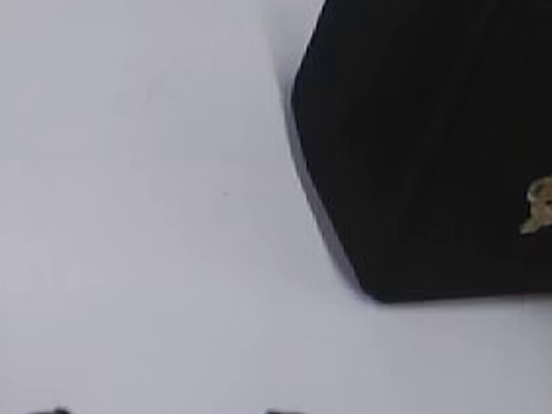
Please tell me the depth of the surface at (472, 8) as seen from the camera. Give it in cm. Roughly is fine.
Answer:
34 centimetres
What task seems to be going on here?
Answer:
The exact task is unclear, but the camera is over a flat surface with a dark, angular object on it.
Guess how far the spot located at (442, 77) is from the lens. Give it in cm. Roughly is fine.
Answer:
35 centimetres
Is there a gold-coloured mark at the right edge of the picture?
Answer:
Yes, there is.
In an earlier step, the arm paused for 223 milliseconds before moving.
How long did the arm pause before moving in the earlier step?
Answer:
The arm paused for 223 milliseconds.
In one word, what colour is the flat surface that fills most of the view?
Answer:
White
